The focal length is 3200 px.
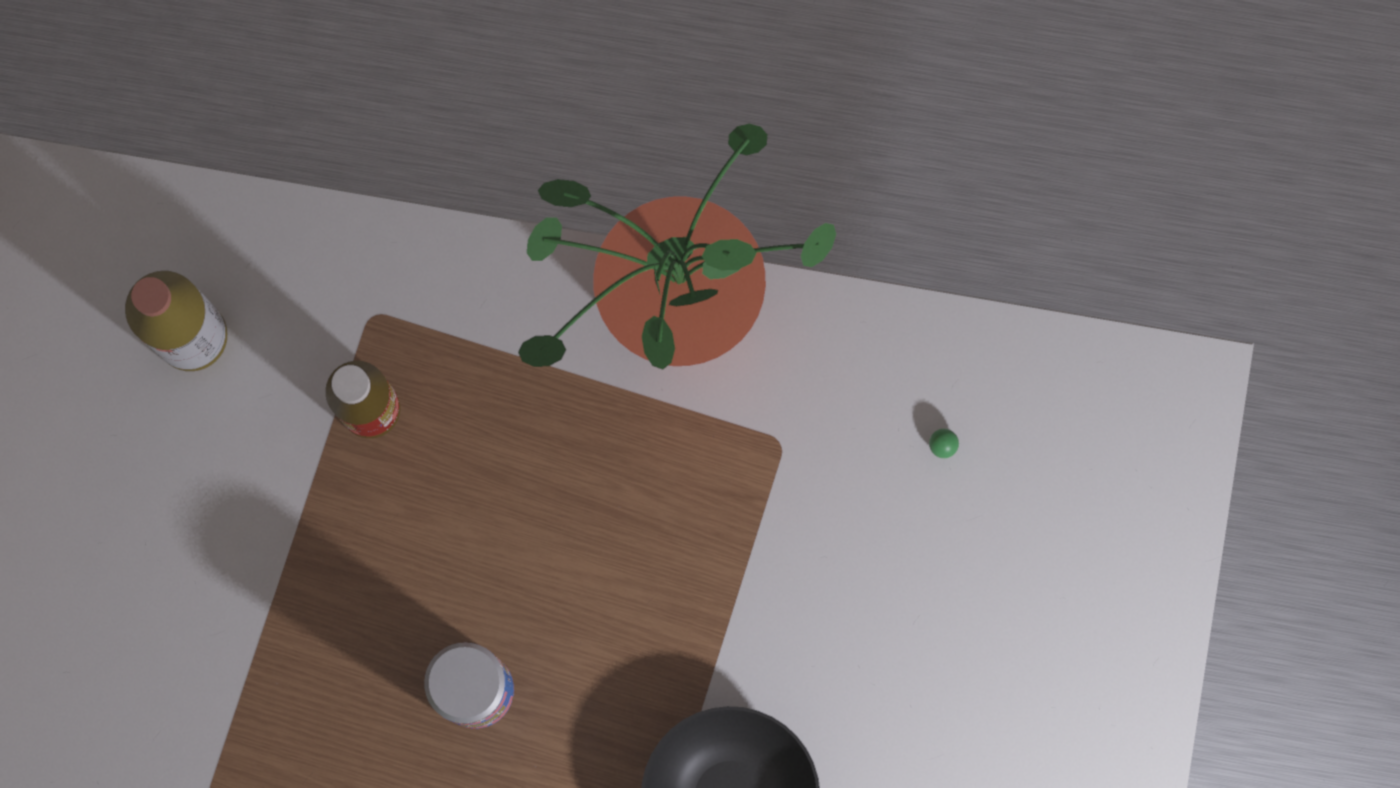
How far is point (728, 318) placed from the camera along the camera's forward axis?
8.737 feet

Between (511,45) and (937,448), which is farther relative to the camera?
(511,45)

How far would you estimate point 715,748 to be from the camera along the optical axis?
8.968ft

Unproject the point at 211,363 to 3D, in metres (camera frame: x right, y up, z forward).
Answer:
(-0.425, 0.027, 2.787)

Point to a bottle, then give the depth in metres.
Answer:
(362, 399), 2.644 metres

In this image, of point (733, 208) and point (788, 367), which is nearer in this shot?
point (788, 367)

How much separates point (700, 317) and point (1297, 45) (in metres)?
1.193

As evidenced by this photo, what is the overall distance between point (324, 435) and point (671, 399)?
30.3cm

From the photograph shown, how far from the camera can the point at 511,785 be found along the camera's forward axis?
2738mm

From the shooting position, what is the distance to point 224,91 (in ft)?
11.803

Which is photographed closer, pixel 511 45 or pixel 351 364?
pixel 351 364

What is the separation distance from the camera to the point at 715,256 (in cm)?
242.0

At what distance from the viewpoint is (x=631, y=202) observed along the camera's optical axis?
11.731 ft

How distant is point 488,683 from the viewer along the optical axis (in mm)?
2629

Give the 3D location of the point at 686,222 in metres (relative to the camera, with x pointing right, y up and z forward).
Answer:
(-0.011, 0.143, 2.675)

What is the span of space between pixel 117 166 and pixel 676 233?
0.518m

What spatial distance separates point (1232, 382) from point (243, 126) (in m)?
1.299

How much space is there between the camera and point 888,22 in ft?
11.820
